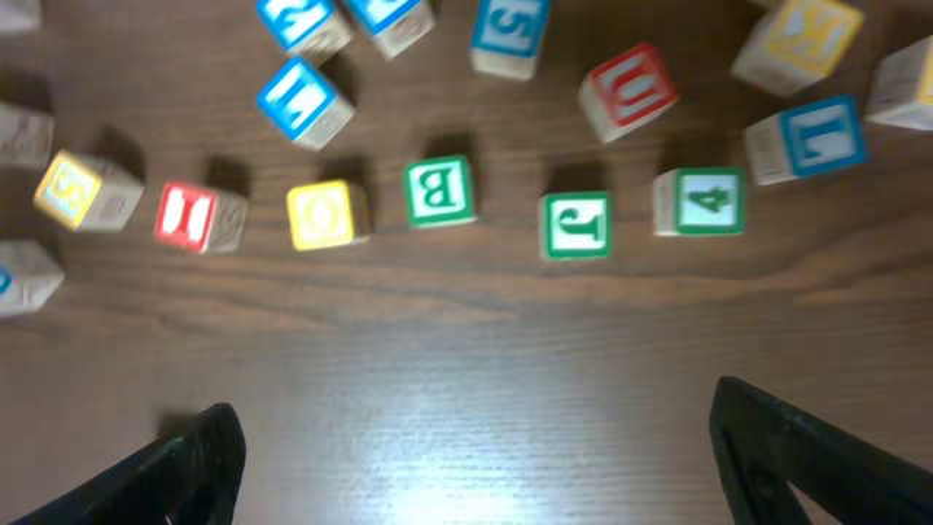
Question: Ranked by vertical place in the image, with rank 1 nearest the top edge, which of the wooden cube near (x=89, y=194) or the block near (x=627, y=92) has the higher-numbered rank?
Answer: the wooden cube

Question: Is it true that the wooden cube near (x=89, y=194) is anywhere but the right half of the image?
Answer: yes

Question: When shrinking the frame from the right edge only, which survives the crop longest, the block near (x=627, y=92) or the wooden cube near (x=89, y=194)?
Answer: the wooden cube

Question: Measuring sideways from the block near (x=627, y=92), which edge of the frame, left or right, could a ruler reach in the shortest distance?
Answer: right

Question: To crop the wooden cube near (x=89, y=194) out of the photo while keeping the block near (x=627, y=92), which edge should you trim from: top or bottom?
Answer: bottom

